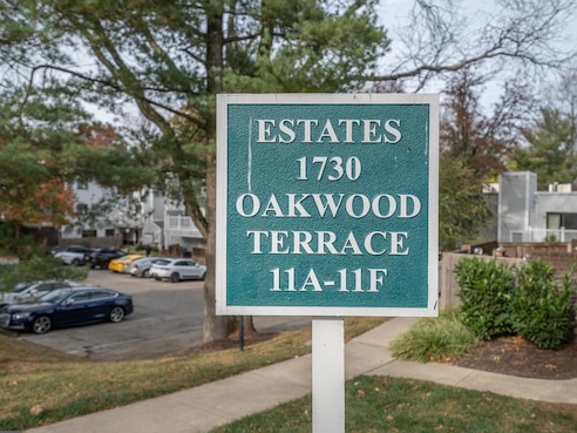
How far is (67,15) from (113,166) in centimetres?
259

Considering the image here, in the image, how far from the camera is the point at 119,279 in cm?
2991

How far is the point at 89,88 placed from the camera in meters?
10.5

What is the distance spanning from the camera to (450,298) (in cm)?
1036

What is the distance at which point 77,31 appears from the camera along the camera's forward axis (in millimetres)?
9326

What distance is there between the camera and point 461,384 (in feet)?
21.2

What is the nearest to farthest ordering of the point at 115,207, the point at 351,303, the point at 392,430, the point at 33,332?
the point at 351,303
the point at 392,430
the point at 115,207
the point at 33,332

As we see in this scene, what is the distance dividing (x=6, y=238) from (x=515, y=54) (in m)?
12.3

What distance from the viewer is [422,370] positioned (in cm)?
713

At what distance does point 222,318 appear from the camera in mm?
12225

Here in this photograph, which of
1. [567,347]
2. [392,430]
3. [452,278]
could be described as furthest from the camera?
[452,278]

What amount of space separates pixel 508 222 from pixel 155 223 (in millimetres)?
31339

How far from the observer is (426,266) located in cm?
271

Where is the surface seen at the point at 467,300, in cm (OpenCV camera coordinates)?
(307, 145, 864)

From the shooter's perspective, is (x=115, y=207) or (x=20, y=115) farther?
(x=115, y=207)

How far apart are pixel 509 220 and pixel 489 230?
5.76 ft

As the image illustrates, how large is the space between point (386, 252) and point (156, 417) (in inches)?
146

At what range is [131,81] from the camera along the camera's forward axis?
988 centimetres

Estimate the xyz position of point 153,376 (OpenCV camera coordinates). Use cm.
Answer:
(-181, 214, 701)

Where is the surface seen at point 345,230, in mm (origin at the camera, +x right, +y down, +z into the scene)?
(307, 75, 2739)

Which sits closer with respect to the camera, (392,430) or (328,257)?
(328,257)

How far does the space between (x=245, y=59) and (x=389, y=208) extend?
32.4 ft
